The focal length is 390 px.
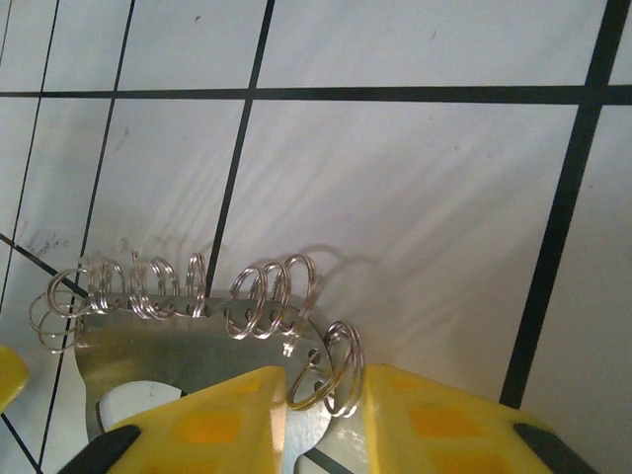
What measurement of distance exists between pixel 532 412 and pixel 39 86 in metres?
0.317

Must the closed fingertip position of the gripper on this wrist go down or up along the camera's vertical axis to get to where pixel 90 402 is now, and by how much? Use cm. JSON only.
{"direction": "down", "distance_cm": 4.0}

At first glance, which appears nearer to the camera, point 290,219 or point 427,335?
point 427,335

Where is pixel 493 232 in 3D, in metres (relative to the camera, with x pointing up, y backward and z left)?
(0.002, -0.085, -0.039)

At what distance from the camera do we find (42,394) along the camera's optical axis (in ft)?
0.689

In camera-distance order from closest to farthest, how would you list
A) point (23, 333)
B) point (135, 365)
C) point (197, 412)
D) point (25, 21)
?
point (197, 412) < point (135, 365) < point (23, 333) < point (25, 21)

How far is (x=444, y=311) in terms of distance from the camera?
0.090 meters

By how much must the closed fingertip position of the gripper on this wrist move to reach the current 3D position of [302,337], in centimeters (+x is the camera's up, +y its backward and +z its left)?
(0.7, -1.8, 0.6)

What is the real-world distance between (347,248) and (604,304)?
58mm

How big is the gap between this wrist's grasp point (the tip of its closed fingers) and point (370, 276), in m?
0.029

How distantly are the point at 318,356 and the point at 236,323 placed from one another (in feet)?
0.108

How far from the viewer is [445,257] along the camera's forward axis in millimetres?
91

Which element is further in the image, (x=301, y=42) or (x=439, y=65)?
(x=301, y=42)

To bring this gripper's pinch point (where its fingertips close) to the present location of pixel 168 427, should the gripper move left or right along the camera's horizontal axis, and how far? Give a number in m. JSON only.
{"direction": "left", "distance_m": 0.026}

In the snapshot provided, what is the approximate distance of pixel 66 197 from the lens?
21.5 cm

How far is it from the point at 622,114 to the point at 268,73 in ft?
0.325

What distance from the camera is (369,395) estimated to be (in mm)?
79

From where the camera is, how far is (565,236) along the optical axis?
7.7cm

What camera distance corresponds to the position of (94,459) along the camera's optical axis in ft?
0.182

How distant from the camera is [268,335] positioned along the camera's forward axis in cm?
11.8

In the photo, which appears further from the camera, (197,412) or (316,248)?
(316,248)

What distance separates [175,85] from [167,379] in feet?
0.388

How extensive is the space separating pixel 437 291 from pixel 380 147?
4.0 centimetres

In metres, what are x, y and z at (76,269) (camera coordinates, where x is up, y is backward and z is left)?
(-0.014, -0.198, 0.122)

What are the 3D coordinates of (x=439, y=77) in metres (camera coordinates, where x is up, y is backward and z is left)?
(0.040, -0.096, -0.031)

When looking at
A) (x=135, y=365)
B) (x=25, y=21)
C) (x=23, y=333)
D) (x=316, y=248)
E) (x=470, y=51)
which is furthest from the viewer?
(x=25, y=21)

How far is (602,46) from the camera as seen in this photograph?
0.077 meters
